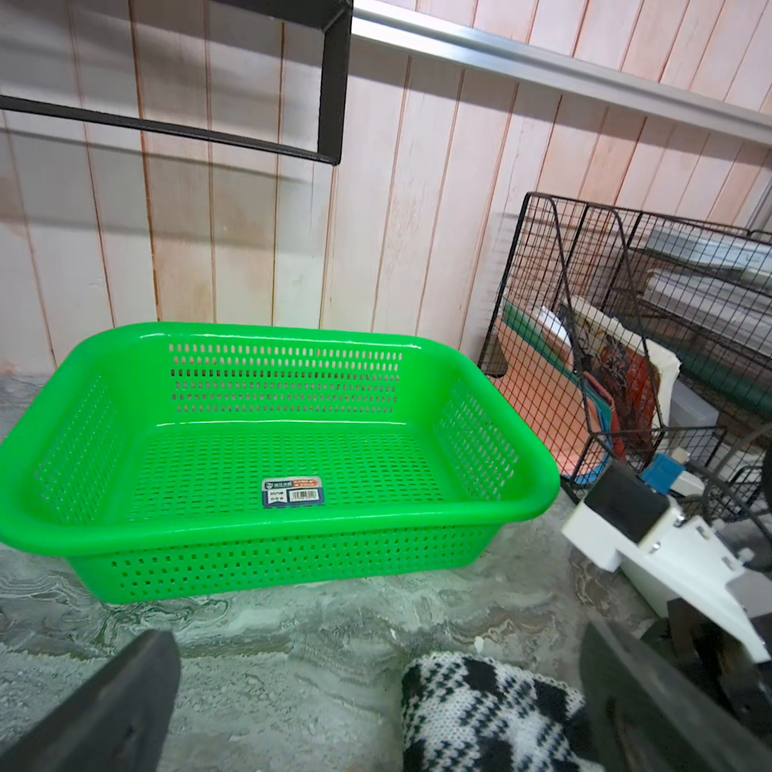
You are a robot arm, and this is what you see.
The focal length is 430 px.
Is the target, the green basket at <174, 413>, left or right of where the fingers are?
My answer: left.
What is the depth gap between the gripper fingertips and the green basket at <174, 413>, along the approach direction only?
Roughly 12.6 inches ahead of the tips.
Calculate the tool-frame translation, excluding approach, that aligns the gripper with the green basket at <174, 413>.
Move the gripper 8.2 inches left and 5.0 inches down.
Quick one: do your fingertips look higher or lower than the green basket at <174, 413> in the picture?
In the picture, the fingertips appear lower than the green basket at <174, 413>.
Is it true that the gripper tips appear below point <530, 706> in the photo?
No.
